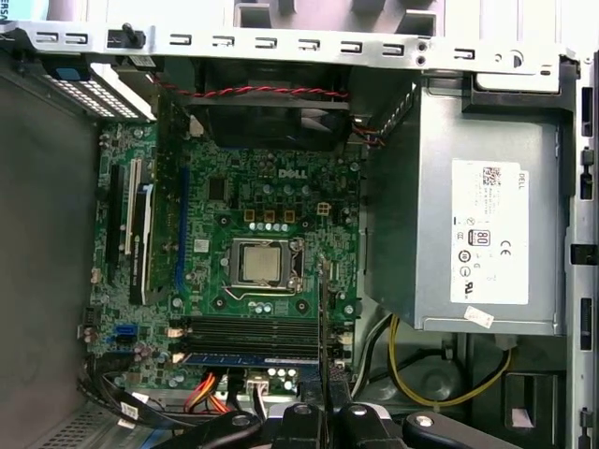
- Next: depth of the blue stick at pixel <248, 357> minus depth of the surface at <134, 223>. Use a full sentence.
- Along the viewing axis, the blue stick at pixel <248, 357> lies beyond the surface at <134, 223> by 1.9 in.
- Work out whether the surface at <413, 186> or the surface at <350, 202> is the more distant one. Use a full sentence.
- Depth comparison of the surface at <413, 186> and the surface at <350, 202>: the farther is the surface at <350, 202>.
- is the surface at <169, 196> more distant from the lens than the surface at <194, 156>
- Nope
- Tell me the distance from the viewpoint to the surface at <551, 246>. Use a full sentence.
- In camera coordinates, the surface at <551, 246> has a depth of 7.9 in.
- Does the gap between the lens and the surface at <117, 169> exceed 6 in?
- Yep
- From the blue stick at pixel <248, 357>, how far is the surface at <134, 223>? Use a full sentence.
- The distance from the blue stick at pixel <248, 357> to the surface at <134, 223> is 5.8 in.
